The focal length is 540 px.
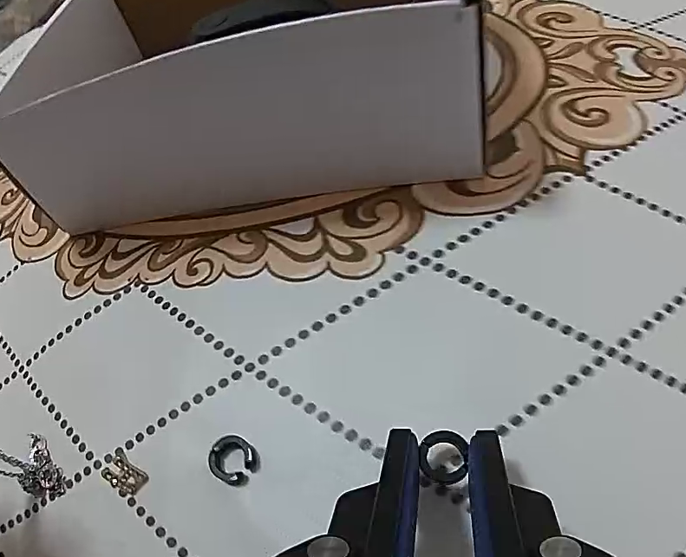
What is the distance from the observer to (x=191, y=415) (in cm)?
15.7

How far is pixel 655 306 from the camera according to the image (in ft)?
0.455

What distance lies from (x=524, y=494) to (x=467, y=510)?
1.52 inches

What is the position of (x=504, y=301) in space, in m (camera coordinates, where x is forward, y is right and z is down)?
(0.152, 0.047, 0.007)

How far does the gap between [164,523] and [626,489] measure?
0.426 feet

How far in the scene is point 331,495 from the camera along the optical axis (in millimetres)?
134

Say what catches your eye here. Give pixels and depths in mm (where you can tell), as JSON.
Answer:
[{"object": "small black ring", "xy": [444, 458]}, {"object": "worktop", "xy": [620, 276], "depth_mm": 147}, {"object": "black C-shaped clip", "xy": [231, 460], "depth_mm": 146}, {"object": "open white box", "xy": [273, 103], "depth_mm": 154}, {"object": "gold earring", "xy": [127, 473], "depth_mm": 152}]

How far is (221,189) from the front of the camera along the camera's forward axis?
0.188 metres

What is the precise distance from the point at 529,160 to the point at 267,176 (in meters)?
0.092

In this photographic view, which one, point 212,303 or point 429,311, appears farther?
point 212,303

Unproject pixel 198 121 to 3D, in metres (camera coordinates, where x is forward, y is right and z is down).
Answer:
(0.160, -0.047, -0.049)

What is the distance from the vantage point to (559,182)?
0.170 m

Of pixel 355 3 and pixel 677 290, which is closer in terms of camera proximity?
pixel 677 290

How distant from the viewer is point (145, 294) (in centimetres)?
18.8

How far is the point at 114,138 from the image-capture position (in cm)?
16.5

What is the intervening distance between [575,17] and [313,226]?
0.168 meters

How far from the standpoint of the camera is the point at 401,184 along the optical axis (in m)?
0.185

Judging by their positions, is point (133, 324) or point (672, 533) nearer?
point (672, 533)
